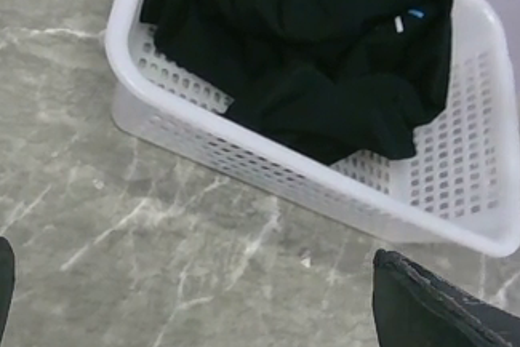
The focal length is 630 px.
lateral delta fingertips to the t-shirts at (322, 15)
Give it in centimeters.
Close to 8.1 centimeters to the right.
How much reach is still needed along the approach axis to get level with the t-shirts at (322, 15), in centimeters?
Estimated 31.4 centimeters.
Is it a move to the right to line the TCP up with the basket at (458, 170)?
Yes.
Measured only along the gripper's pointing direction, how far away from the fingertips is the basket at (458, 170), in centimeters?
27.6 centimeters from the fingertips.
